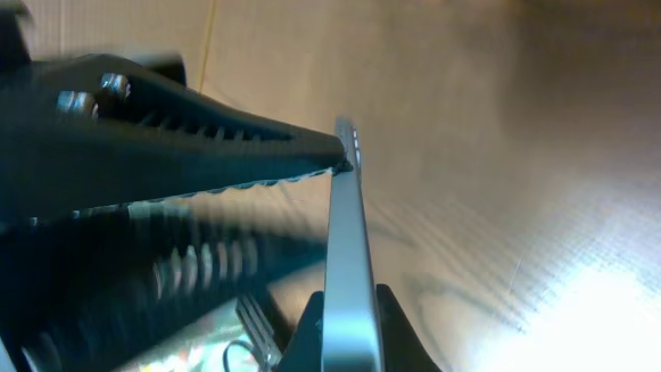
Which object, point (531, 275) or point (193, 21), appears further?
point (193, 21)

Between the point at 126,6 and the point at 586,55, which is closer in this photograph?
the point at 586,55

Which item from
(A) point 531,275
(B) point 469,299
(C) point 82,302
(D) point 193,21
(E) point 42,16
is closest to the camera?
(C) point 82,302

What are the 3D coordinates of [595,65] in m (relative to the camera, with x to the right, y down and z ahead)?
(0.143, -0.065, 0.193)

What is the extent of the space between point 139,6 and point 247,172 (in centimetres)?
65.6

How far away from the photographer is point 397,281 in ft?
1.01

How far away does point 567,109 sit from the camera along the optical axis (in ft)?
0.67

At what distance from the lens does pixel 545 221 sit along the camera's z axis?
214 mm

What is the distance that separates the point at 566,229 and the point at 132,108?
8.64 inches

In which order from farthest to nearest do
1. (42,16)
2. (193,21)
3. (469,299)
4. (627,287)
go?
(193,21), (42,16), (469,299), (627,287)

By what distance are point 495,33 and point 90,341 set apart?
26.3 cm

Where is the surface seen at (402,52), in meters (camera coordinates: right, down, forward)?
(0.059, -0.110, 0.303)

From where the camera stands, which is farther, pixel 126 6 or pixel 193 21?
pixel 193 21

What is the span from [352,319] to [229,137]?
59 mm

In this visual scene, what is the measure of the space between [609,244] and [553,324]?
0.06m

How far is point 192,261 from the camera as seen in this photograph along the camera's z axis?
12.2 centimetres

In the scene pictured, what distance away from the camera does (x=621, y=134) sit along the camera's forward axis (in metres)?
0.18

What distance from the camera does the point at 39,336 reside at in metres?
0.09

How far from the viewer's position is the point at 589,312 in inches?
7.72

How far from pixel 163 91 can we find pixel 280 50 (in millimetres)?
392

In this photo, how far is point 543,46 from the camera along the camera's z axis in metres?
0.21

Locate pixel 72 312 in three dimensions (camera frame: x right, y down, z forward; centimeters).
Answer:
(-6.8, 3.3, 9.8)

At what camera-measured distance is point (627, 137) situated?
18.2 cm
